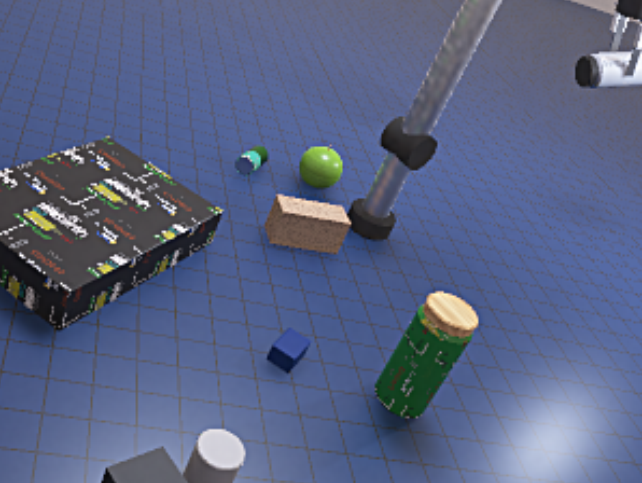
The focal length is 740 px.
the cylinder @ column 214, row 464 depth value: 25.0 in
real distance the surface at column 393, row 298 to the jar @ column 425, row 354: 10.0 in
the jar @ column 425, row 354 z distance from camera: 31.9 in
camera range to the surface at column 18, row 186: 33.2 in
measured depth of the surface at column 363, row 89: 69.5 in
the surface at column 393, row 298 distance to camera: 41.8 in
Euclidean the surface at column 363, row 89–the cylinder @ column 214, row 464: 50.1 in
